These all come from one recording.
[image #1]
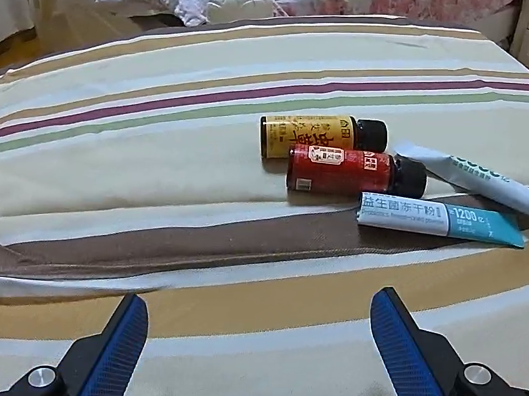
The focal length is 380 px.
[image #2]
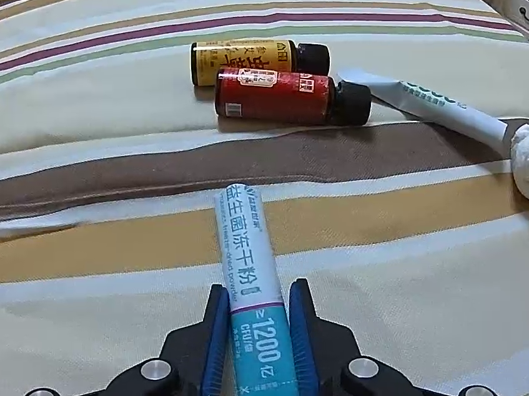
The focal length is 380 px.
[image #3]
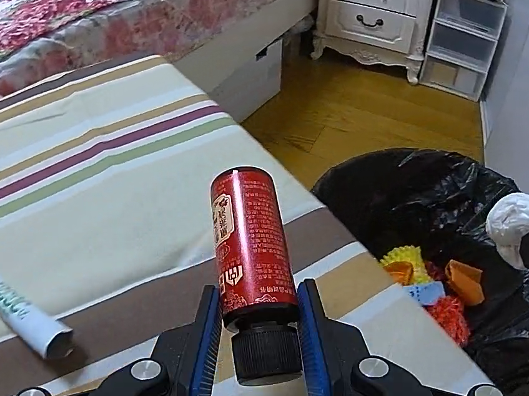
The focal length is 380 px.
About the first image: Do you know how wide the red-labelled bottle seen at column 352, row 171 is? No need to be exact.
Roughly 2 centimeters

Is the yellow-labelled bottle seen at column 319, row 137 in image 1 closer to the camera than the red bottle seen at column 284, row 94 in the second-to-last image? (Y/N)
N

